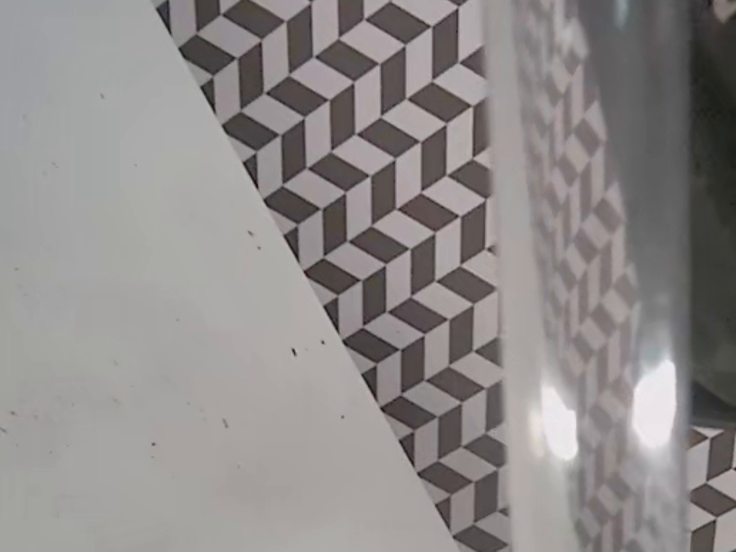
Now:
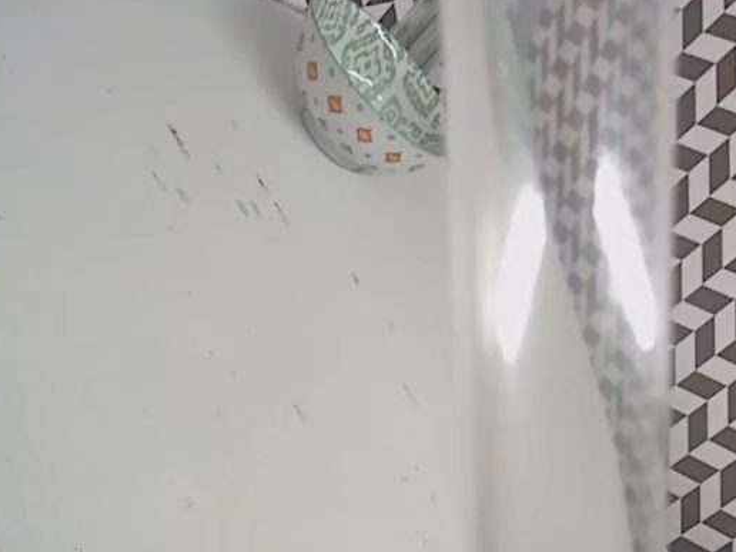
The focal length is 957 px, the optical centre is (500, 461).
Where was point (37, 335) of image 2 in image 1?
out of view
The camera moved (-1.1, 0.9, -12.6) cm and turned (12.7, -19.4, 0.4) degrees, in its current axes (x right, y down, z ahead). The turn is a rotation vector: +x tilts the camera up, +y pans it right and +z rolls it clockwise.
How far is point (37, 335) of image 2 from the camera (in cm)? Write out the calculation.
Match in image 1: out of view, so can't triangulate
Estimated depth: about 36.4 cm
